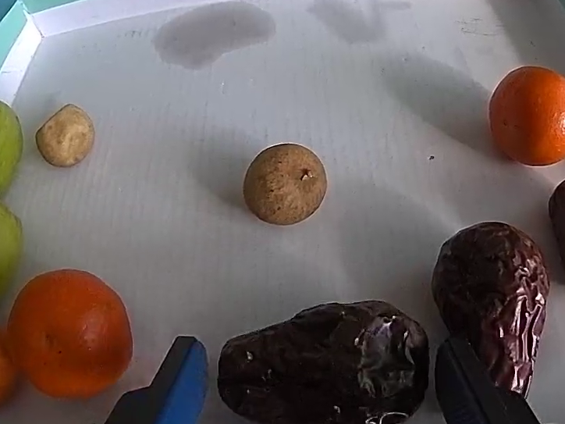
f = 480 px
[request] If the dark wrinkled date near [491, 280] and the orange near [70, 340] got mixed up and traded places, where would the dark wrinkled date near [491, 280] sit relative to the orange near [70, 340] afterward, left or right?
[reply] left
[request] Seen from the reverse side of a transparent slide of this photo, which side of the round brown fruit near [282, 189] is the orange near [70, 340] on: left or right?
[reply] right
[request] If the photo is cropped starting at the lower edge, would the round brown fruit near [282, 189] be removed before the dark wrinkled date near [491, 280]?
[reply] no
